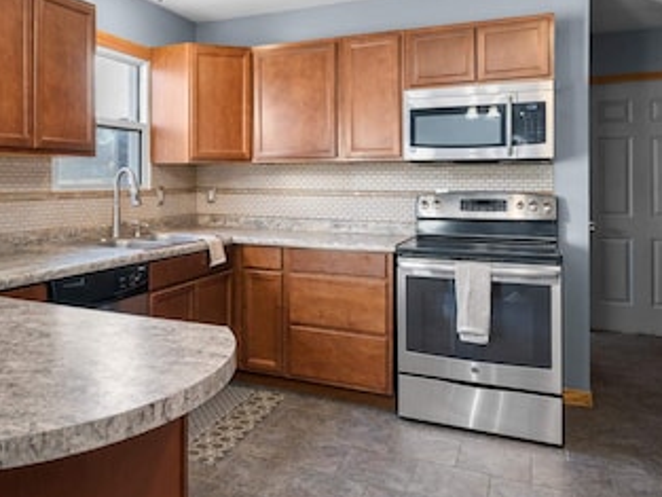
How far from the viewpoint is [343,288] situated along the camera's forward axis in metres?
3.54

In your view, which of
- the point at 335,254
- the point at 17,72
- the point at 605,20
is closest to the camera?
the point at 17,72

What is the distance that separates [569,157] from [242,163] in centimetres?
210

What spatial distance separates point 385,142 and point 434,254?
32.5 inches

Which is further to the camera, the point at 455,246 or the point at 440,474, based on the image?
the point at 455,246

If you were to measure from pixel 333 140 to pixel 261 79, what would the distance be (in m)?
0.67

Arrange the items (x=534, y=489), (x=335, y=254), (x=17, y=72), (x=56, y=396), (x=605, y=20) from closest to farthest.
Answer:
(x=56, y=396), (x=17, y=72), (x=534, y=489), (x=335, y=254), (x=605, y=20)

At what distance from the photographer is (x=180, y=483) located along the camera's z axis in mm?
1254

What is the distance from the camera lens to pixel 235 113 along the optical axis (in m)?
3.94

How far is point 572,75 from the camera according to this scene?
12.0 ft

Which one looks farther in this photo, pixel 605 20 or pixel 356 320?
pixel 605 20

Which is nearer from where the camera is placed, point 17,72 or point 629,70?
point 17,72

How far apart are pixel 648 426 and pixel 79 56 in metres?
3.47

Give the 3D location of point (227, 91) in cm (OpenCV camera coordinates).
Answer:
(-71, -107, 390)

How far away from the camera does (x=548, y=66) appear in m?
3.37

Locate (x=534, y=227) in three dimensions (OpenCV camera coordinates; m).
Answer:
(1.16, -0.15, 3.78)

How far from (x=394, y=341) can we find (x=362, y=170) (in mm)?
1250

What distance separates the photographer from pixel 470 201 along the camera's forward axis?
12.6ft

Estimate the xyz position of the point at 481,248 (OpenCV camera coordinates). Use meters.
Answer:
(0.80, -0.02, 3.49)

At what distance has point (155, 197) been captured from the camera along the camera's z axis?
402 cm

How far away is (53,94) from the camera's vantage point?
2.46 m

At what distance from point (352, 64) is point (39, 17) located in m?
1.99

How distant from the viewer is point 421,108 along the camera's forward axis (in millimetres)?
3576
